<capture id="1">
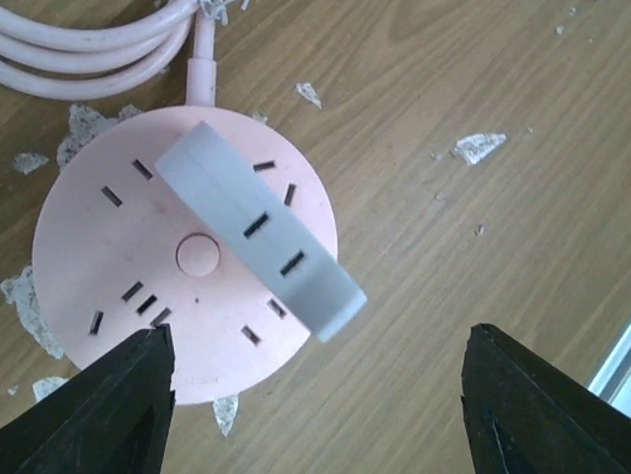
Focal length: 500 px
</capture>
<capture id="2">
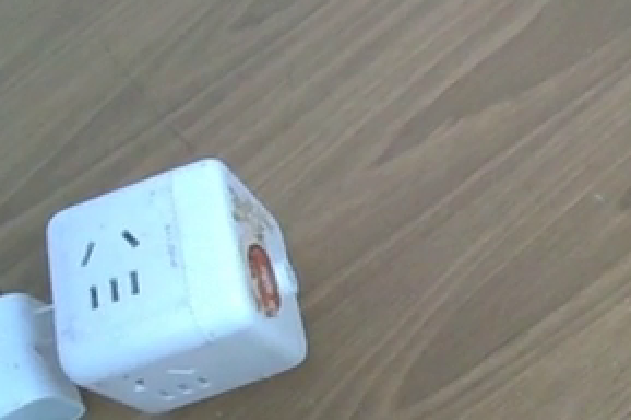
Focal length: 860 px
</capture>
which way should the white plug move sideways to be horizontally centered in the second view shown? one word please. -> Right
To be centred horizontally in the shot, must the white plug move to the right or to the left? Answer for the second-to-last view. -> Right
